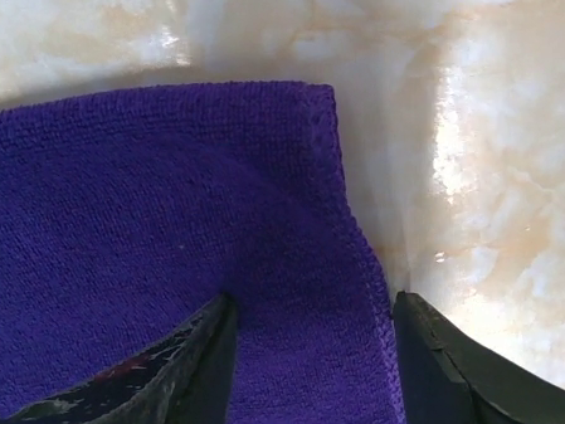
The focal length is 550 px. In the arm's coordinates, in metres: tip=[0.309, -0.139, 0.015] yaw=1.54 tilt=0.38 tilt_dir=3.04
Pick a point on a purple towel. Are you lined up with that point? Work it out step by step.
Purple towel: pixel (24, 233)
Where the gripper would land: (319, 302)
Offset right in the picture ≈ -0.073 m
Offset up in the picture ≈ 0.024 m
Picture right, in the arm's axes = (cos(yaw), sin(yaw)) = (cos(1.54), sin(1.54)) = (0.031, 1.000)
Picture up, in the arm's axes = (-sin(yaw), cos(yaw)) = (-1.000, 0.031)
Move = offset right × picture right + offset up × picture up = -0.073 × (0.031, 1.000) + 0.024 × (-1.000, 0.031) = (-0.026, -0.072) m
New position = tip + move = (0.309, -0.139) + (-0.026, -0.072) = (0.283, -0.211) m
Distance to move = √((-0.026)² + (-0.072)²) = 0.077 m
Lined up (within 0.02 m)? 0.077 ≥ 0.02, so no
